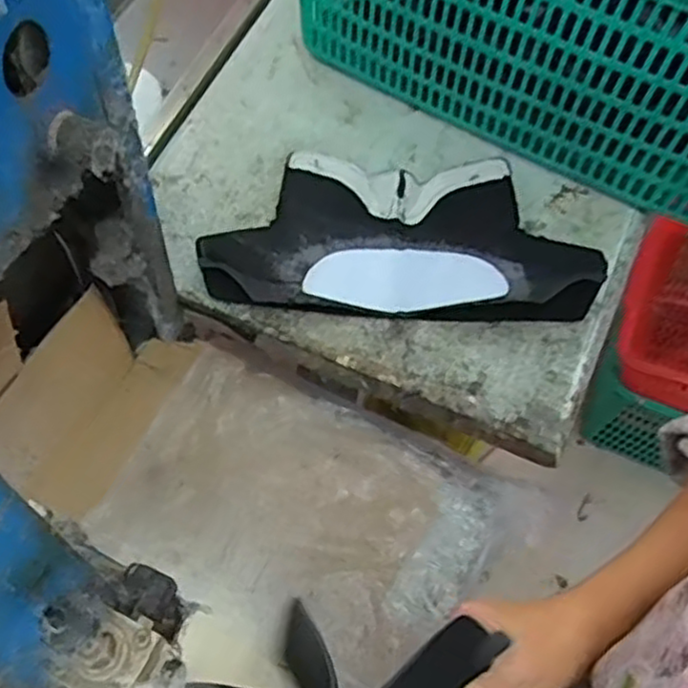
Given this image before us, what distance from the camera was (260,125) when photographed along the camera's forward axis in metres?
0.848

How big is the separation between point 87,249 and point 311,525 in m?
0.336

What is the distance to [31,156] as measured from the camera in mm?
438

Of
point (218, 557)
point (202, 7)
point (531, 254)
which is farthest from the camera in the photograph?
point (202, 7)

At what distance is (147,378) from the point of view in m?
0.764

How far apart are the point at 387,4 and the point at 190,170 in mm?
255

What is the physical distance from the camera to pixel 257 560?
656 millimetres

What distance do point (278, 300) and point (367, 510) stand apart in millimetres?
223

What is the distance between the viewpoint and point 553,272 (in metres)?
0.708

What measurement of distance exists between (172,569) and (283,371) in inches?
9.27

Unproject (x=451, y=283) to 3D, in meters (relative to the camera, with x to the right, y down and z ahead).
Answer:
(0.098, -0.051, 0.725)

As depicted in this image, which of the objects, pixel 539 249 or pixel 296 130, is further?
pixel 296 130

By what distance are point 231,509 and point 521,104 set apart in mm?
490

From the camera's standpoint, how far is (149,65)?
0.907 meters

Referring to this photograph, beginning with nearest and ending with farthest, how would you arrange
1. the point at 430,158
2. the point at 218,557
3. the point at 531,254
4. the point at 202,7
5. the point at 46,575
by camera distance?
the point at 46,575, the point at 218,557, the point at 531,254, the point at 430,158, the point at 202,7

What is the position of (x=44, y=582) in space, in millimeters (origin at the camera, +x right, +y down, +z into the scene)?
(-105, 83, 228)

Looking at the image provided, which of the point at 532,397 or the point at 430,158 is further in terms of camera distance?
the point at 430,158

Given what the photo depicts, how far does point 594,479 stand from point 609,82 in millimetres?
880

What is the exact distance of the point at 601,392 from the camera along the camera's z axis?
1307 millimetres

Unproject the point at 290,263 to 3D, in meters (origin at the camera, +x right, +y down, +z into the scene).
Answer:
(-0.058, -0.074, 0.723)

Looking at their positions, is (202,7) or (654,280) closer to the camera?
(202,7)

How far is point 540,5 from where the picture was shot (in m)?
0.700

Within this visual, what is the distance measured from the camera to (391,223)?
0.766 meters
